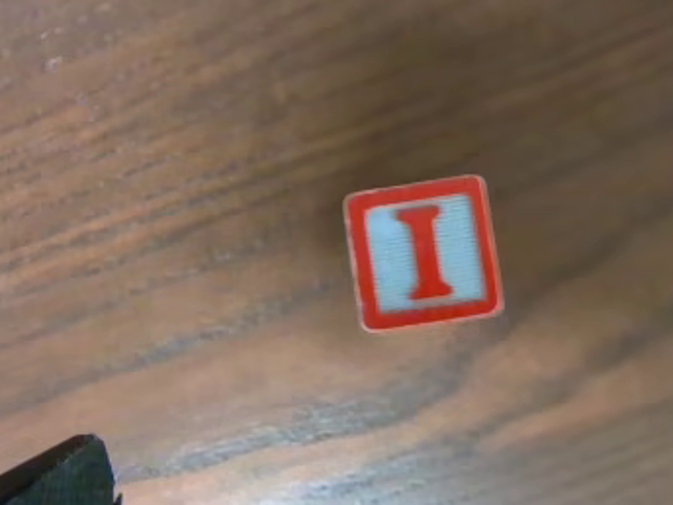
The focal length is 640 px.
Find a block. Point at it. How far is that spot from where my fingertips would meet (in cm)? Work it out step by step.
Where the fingertips would meet: at (409, 485), depth ≈ 9.5 cm
Block: at (419, 224), depth ≈ 13.1 cm
Forward = object depth - fingertip depth = 13.1 - 9.5 = 3.6 cm
Right of the fingertips ≈ 0.2 cm
Down from the fingertips ≈ -4.1 cm
Straight-line distance = sqrt(forward^2 + right^2 + down^2) = sqrt(3.6^2 + 0.2^2 + (-4.1)^2) = 5.5 cm
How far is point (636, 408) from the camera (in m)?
0.157
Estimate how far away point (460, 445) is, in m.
0.159
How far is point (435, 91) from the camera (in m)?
0.165
